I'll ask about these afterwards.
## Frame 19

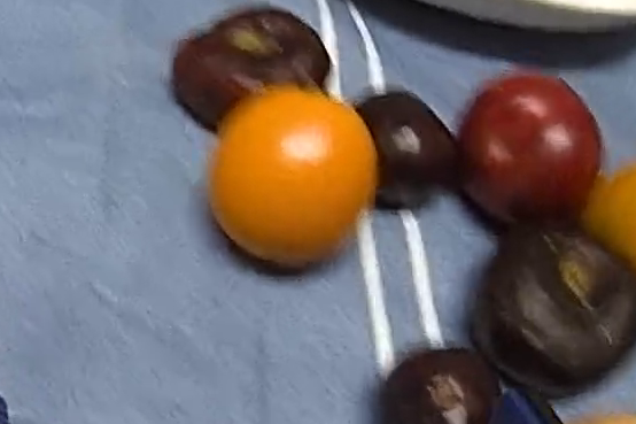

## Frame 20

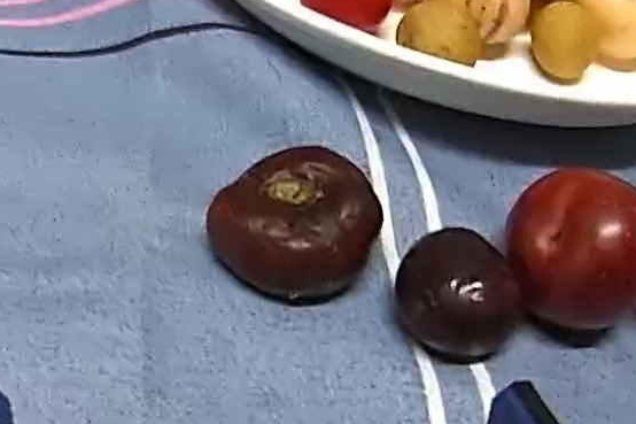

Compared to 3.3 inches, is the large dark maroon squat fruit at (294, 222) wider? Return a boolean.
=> False
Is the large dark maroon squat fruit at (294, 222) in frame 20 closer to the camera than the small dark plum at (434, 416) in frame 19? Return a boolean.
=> False
